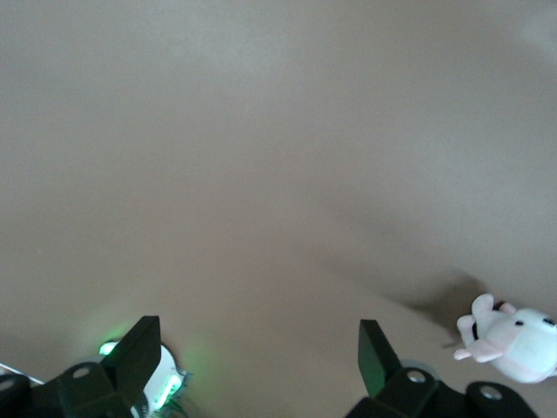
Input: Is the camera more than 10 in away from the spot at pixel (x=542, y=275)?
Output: Yes.
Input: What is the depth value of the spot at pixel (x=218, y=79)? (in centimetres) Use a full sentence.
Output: The distance from the camera to the spot at pixel (x=218, y=79) is 56.2 cm.
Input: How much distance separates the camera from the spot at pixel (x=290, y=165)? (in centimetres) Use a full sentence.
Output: Along the camera's viewing axis, the spot at pixel (x=290, y=165) is 59.5 cm out.
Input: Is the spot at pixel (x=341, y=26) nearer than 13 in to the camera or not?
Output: No.
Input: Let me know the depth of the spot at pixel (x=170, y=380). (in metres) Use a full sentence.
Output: Seen from the camera, the spot at pixel (x=170, y=380) lies at a depth of 0.701 m.
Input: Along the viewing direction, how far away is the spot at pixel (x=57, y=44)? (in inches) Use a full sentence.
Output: The estimated depth of the spot at pixel (x=57, y=44) from the camera is 22.0 in.
